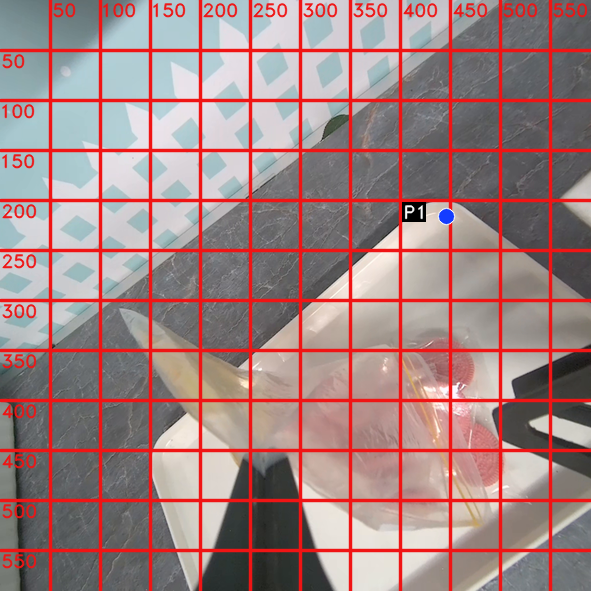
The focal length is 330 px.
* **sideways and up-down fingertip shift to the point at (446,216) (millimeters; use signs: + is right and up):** (175, 3)
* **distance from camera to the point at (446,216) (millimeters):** 314
